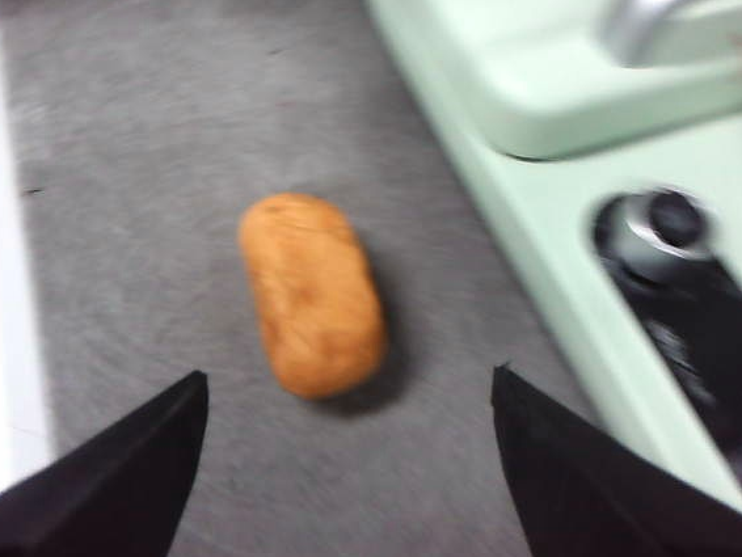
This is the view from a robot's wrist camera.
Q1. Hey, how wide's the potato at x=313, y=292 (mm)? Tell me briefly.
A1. The potato at x=313, y=292 has a width of 48 millimeters.

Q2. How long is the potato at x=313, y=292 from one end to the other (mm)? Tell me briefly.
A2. The span of the potato at x=313, y=292 along its longest direction is 90 millimeters.

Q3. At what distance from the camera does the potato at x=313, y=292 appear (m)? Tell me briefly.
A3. In this image, the depth of the potato at x=313, y=292 is roughly 0.231 meters.

